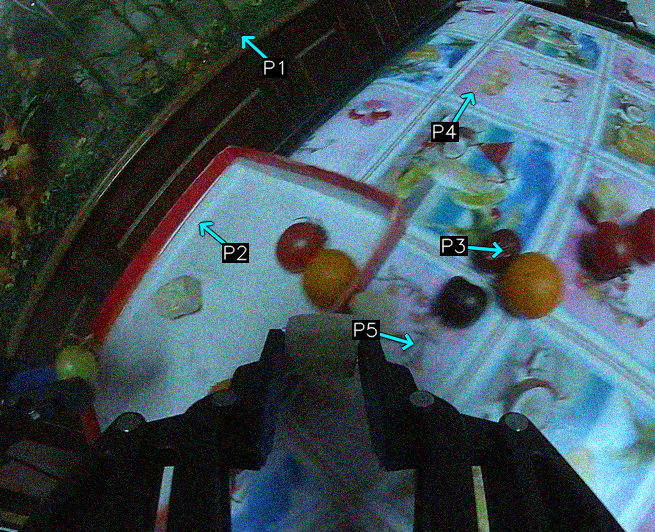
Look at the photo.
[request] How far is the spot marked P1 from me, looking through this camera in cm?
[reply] 78.7 centimetres
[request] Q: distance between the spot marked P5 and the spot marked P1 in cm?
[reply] 102.7 centimetres
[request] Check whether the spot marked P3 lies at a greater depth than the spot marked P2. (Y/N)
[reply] N
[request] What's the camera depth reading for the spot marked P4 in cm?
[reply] 24.0 centimetres
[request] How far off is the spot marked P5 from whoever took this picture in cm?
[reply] 17.0 centimetres
